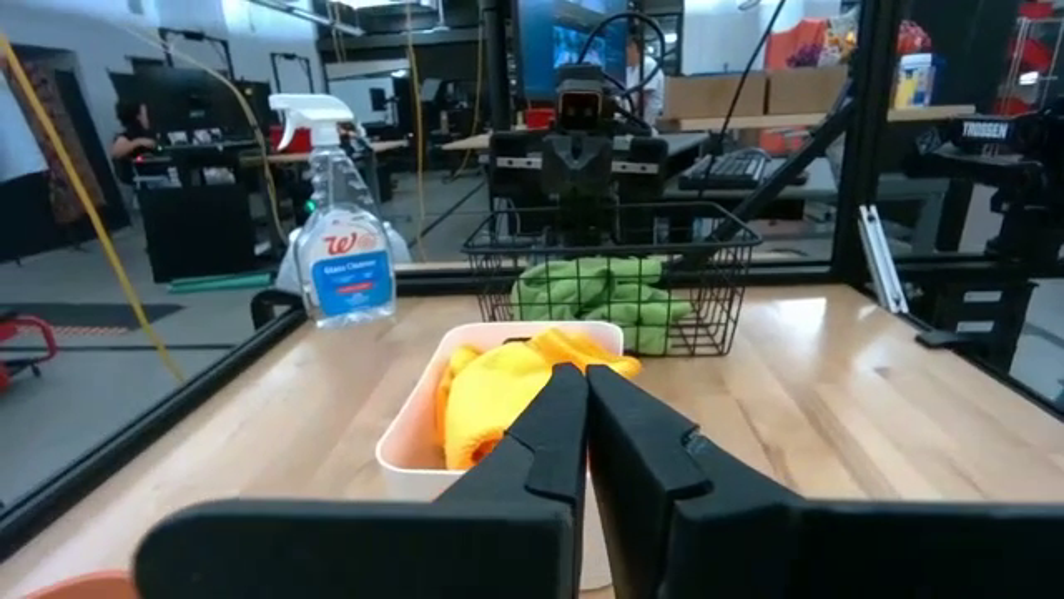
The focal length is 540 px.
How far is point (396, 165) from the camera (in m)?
5.77
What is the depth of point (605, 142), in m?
0.55
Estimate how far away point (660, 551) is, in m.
0.07
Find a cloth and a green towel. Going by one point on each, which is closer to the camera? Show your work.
Cloth: at (492, 381), depth: about 33.7 cm
Green towel: at (589, 288), depth: about 54.3 cm
Compare the depths: 33.7 < 54.3
Closer to the camera: cloth
